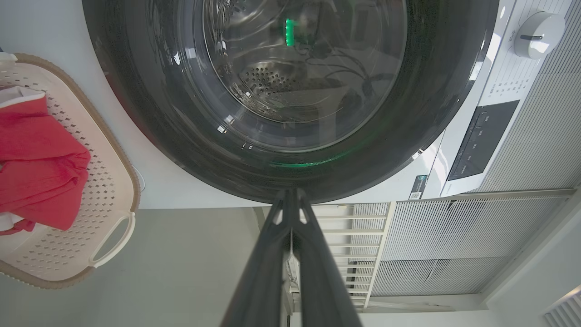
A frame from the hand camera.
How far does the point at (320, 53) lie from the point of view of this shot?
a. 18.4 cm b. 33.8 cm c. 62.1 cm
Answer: b. 33.8 cm
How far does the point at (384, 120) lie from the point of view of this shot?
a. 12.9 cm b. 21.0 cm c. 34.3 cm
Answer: c. 34.3 cm
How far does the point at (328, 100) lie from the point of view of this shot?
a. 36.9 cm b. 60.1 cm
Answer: a. 36.9 cm
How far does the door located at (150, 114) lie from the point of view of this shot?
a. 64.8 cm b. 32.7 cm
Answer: b. 32.7 cm
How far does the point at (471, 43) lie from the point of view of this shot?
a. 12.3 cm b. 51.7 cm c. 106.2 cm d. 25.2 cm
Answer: d. 25.2 cm
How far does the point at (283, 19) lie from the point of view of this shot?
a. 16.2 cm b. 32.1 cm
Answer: b. 32.1 cm
